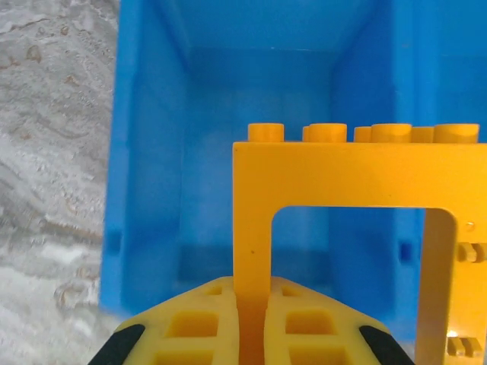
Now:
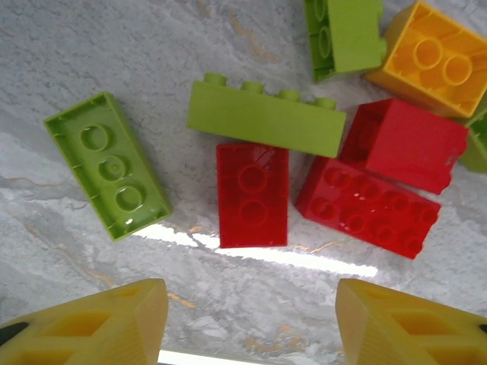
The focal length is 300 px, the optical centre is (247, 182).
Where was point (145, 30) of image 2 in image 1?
out of view
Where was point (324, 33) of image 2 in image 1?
out of view
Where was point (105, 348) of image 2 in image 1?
on the gripper
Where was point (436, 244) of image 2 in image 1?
out of view
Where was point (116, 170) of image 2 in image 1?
out of view
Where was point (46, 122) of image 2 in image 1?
out of view
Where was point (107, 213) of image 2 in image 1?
out of view
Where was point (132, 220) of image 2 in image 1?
out of view
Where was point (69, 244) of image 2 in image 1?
out of view
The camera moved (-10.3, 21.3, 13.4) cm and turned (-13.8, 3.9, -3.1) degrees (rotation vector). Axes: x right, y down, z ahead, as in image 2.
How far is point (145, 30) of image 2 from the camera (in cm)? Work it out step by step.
Same point in image 1: out of view, so can't triangulate
Depth by eye ≈ 14.0 cm
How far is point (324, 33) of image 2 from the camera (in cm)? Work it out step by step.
Same point in image 1: out of view, so can't triangulate
Depth by eye ≈ 12.9 cm
